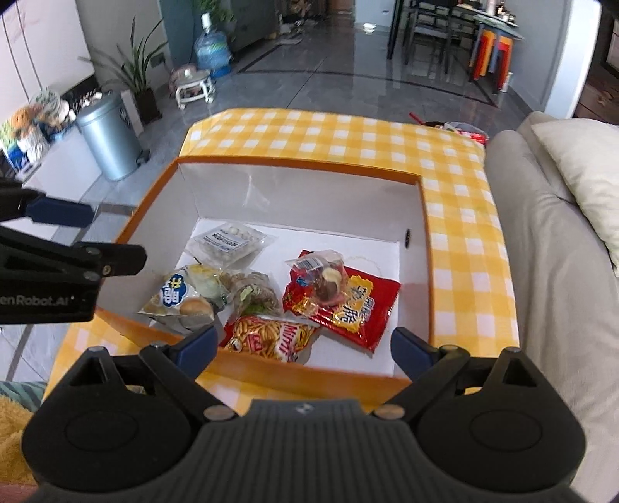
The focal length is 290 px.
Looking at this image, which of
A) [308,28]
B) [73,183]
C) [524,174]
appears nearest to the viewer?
[524,174]

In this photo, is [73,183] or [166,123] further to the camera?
[166,123]

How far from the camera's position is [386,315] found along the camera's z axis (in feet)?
0.968

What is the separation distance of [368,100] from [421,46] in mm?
2144

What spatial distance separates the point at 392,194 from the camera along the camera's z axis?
30.6 cm

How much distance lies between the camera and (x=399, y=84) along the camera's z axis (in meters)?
1.761

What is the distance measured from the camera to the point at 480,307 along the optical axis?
1.011ft

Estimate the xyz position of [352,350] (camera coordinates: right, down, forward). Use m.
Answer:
(0.049, 0.093, 0.290)

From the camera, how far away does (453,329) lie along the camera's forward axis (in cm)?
29.7

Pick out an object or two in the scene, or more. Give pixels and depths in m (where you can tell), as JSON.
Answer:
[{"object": "desk", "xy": [348, 132], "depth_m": 0.540}, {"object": "small clear packet", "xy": [323, 277]}]

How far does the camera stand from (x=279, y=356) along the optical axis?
245mm

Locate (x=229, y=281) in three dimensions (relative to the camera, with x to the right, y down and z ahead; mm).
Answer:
(-79, 20, 295)

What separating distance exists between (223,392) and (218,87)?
2.149m

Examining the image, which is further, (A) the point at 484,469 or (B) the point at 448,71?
(B) the point at 448,71

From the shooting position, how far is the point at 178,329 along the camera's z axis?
0.256 m

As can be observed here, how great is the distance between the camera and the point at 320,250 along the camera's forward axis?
1.210 ft

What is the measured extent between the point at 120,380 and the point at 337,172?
0.282 meters

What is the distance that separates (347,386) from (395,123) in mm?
557
